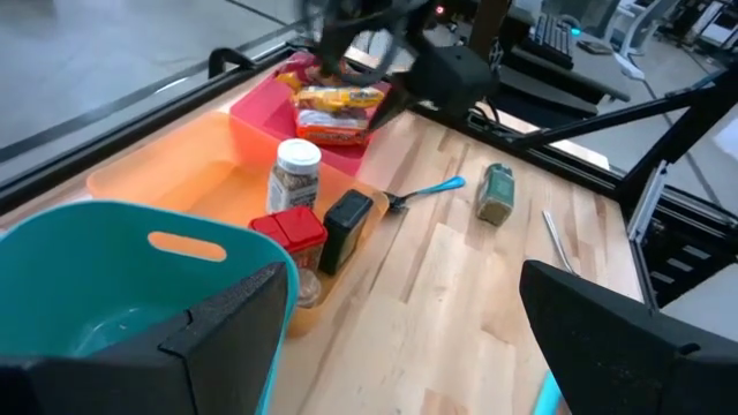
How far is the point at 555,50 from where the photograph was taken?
3.415 feet

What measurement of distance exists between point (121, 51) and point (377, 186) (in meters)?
2.479

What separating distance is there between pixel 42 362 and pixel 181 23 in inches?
129.96

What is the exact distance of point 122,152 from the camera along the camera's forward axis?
0.466m

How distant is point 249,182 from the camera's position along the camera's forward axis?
1.602 ft

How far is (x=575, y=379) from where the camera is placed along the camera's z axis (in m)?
0.083

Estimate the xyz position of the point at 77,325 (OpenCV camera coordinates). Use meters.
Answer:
(-0.239, 0.093, 0.299)

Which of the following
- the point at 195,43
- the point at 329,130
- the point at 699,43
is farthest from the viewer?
the point at 699,43

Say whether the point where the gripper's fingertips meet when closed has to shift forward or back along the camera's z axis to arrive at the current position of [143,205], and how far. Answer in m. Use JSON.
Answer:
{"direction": "forward", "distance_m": 0.165}

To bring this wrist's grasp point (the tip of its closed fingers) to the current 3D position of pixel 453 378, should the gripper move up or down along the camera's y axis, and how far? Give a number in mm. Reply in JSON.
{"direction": "down", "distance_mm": 150}

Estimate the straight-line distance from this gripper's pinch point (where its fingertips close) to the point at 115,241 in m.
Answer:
0.270

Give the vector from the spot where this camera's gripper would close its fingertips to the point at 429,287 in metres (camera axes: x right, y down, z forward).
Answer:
(0.058, 0.073, 0.338)

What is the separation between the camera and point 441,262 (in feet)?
1.581

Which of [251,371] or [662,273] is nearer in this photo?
[251,371]

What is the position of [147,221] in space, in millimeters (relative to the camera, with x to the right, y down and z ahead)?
(-170, 8, 280)

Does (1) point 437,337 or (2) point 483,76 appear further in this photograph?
(1) point 437,337

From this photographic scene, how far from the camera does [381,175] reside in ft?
1.887

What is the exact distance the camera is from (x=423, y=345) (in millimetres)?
391

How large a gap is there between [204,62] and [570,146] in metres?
2.357

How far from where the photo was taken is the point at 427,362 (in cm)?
37.8

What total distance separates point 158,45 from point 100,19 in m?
0.445

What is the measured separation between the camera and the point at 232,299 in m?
0.079

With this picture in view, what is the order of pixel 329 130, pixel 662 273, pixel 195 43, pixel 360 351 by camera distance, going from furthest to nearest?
pixel 195 43 → pixel 662 273 → pixel 329 130 → pixel 360 351

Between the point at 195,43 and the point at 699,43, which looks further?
the point at 699,43

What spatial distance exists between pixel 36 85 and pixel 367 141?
2.156m

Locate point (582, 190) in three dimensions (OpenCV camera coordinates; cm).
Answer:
(40.3, -3.8, 71.0)

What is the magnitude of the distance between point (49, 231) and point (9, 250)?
0.076 ft
